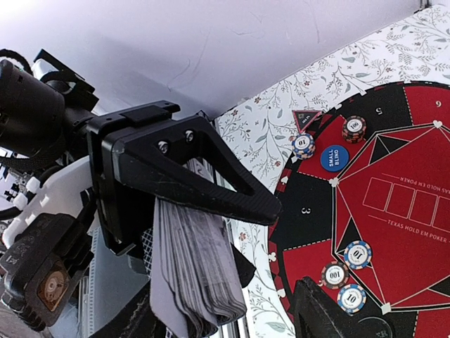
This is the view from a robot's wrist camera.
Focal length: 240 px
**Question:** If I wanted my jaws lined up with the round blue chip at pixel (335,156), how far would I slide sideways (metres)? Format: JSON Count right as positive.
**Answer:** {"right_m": 0.178}

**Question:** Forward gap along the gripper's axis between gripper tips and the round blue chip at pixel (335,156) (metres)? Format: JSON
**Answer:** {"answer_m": 0.274}

